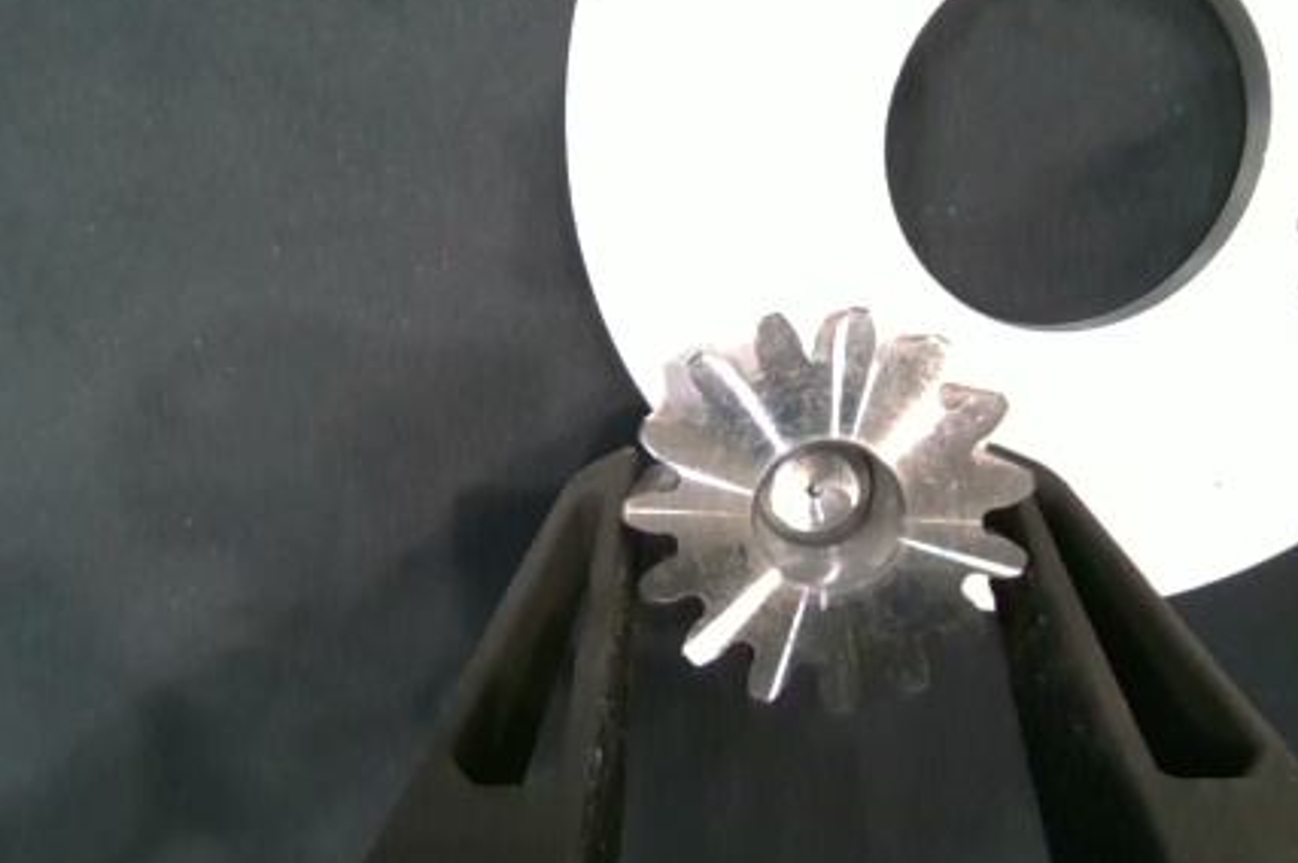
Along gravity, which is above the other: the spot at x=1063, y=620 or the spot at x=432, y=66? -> the spot at x=1063, y=620
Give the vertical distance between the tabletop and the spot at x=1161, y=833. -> 90 mm
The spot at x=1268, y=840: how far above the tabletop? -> 90 mm
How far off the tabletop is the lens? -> 152 mm
